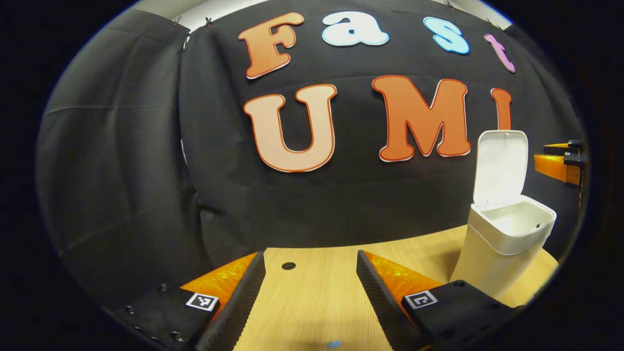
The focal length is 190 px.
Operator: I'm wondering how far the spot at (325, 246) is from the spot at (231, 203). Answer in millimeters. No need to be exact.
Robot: 370 mm
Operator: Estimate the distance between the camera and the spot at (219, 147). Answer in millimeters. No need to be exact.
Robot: 565 mm
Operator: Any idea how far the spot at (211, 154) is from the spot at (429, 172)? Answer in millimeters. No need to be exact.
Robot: 718 mm
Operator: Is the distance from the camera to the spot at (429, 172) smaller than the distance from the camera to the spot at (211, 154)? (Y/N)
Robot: Y
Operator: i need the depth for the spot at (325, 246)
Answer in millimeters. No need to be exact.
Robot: 603 mm
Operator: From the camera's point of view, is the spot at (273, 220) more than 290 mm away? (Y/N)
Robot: Y
